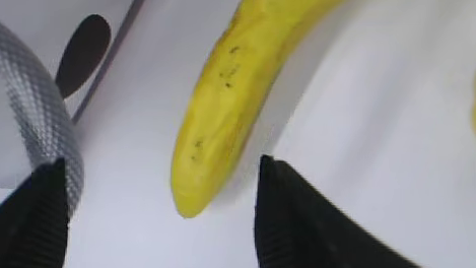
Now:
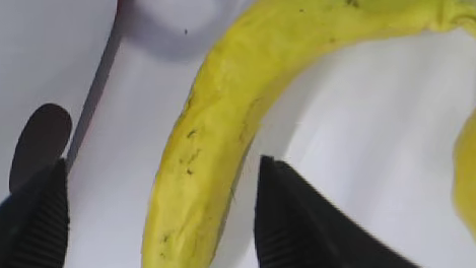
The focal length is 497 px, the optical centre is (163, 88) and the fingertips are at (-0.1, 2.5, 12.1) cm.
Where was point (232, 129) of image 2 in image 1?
[273, 48]
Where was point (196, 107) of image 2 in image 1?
[241, 26]
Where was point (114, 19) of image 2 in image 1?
out of view
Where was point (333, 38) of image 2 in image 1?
out of view
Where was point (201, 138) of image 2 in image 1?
[243, 54]
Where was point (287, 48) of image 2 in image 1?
out of view
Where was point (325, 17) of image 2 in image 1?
out of view
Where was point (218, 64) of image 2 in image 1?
out of view
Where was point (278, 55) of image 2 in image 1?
out of view
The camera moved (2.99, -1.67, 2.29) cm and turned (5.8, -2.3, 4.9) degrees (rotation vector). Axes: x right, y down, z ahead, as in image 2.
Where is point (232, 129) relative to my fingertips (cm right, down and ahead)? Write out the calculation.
Same point in image 1: (273, 48)
Lens distortion: small
Without the rotation = (273, 48) rotated by (-5.8, 2.3, -4.9) degrees = (292, 88)
Disparity in x = 292 − 232 = 60 px
Pixels from centre = 292 − 163 = 129 px
Depth = (focal length × move right − pixels from centre × move ahead) ÷ disparity = (497 × 2.99 − 129 × 2.29) ÷ 60 = (1486.03 − 295.41) ÷ 60 = 1190.62 ÷ 60 = 19.8 cm
Right of the camera = (x − centre x) × depth ÷ focal length = (232 − 163) × 19.8 ÷ 497 = 2.7 cm
Down from the camera = (y − centre y) × depth ÷ focal length = (129 − 88) × 19.8 ÷ 497 = 1.6 cm
Offset = (right, down, depth) − fingertips = (2.7, 1.6, 19.8) − (-0.1, 2.5, 12.1) = (2.8, -0.9, 7.7) cm
Between the fingers? no
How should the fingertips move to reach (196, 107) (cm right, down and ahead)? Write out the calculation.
Same point in image 1: (241, 26)
Lens distortion: small
Without the rotation = (241, 26) rotated by (-5.8, 2.3, -4.9) degrees = (257, 69)
Disparity in x = 257 − 196 = 61 px
Pixels from centre = 257 − 163 = 94 px
Depth = (focal length × move right − pixels from centre × move ahead) ÷ disparity = (497 × 2.99 − 94 × 2.29) ÷ 61 = (1486.03 − 215.26) ÷ 61 = 1270.77 ÷ 61 = 20.8 cm
Right of the camera = (x − centre x) × depth ÷ focal length = (196 − 163) × 20.8 ÷ 497 = 1.4 cm
Down from the camera = (y − centre y) × depth ÷ focal length = (107 − 88) × 20.8 ÷ 497 = 0.8 cm
Offset = (right, down, depth) − fingertips = (1.4, 0.8, 20.8) − (-0.1, 2.5, 12.1) = (1.5, -1.7, 8.7) cm
Between the fingers? no
